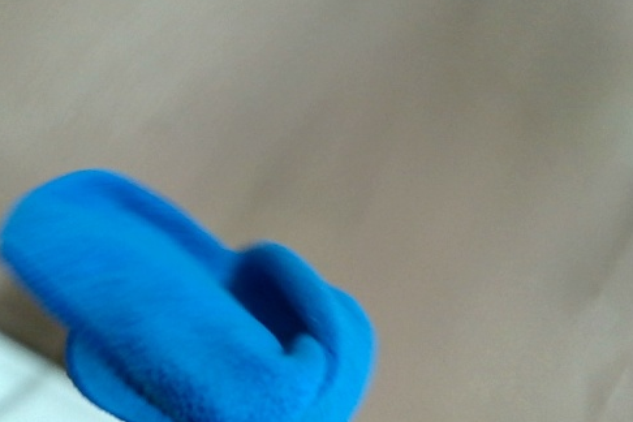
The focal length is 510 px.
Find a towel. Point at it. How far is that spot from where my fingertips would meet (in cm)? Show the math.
Where the fingertips would meet: pixel (238, 414), depth ≈ 16.4 cm
Towel: pixel (220, 347), depth ≈ 10.9 cm
Forward = object depth − fingertip depth = 10.9 − 16.4 = -5.5 cm
Right of the fingertips ≈ 0.0 cm
Down from the fingertips ≈ -3.5 cm
Total distance = √(forward² + right² + down²) = √((-5.5)² + 0.0² + (-3.5)²) = 6.5 cm
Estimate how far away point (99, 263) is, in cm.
12.0
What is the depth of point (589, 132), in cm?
60.6
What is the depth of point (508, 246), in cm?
55.3
